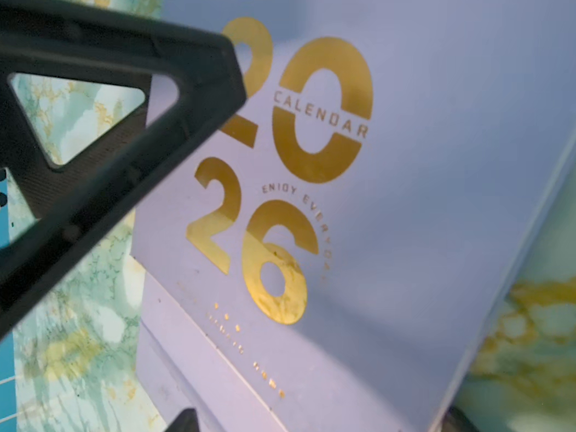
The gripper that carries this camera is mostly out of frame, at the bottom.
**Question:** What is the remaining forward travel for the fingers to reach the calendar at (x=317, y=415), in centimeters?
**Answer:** Approximately 2 cm.

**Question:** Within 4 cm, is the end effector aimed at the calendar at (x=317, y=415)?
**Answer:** yes

